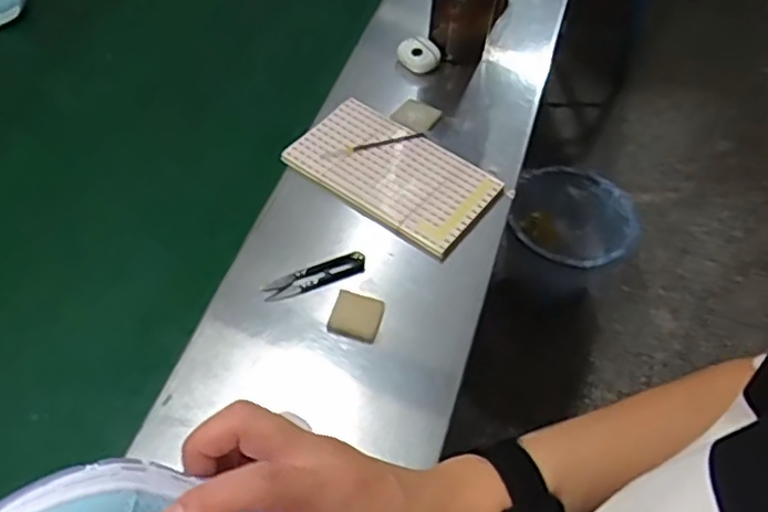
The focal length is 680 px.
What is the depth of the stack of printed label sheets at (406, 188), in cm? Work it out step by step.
Edge pixels: (313, 126), (473, 224)
Physical size: about 20.1 cm
Apparent size = sqrt((473 - 313)^2 + (224 - 126)^2) = 188 px
Depth = focal length * physical size / apparent size = 680 * 20.1 / 188 = 72.7 cm
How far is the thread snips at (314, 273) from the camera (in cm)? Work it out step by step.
Edge pixels: (266, 293), (365, 257)
Physical size: about 10.2 cm
Apparent size = sqrt((365 - 266)^2 + (293 - 257)^2) = 105 px
Depth = focal length * physical size / apparent size = 680 * 10.2 / 105 = 66.1 cm
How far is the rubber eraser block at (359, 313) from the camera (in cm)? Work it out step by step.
Edge pixels: (332, 308), (380, 324)
Physical size: about 4.7 cm
Apparent size = sqrt((380 - 332)^2 + (324 - 308)^2) = 51 px
Depth = focal length * physical size / apparent size = 680 * 4.7 / 51 = 62.7 cm
